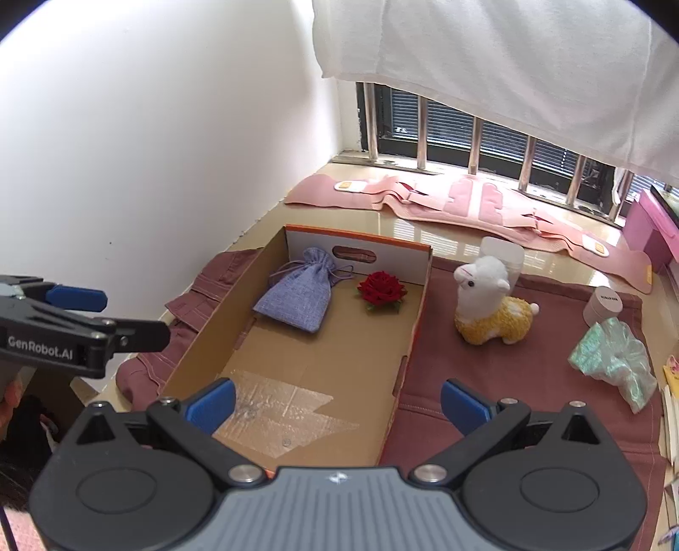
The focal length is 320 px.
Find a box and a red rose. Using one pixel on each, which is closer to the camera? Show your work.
Box: pixel (317, 399), depth ~ 35.0 cm
Red rose: pixel (380, 289), depth ~ 42.1 cm
Comparison: 35.0 < 42.1
Closer: box
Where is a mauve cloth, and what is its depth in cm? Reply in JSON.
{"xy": [531, 370], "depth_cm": 34.2}
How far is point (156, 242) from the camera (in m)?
0.43
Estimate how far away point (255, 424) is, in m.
0.33
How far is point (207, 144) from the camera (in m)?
0.45
